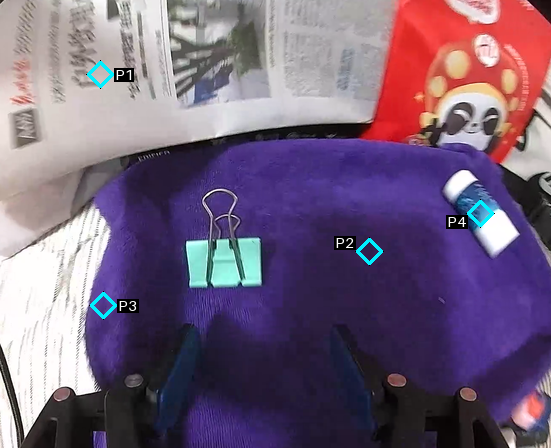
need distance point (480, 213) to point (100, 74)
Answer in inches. 11.0
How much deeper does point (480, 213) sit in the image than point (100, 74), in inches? 2.7
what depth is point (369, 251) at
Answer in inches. 6.5
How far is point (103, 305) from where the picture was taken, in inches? 4.0
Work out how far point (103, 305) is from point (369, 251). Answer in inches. 6.4
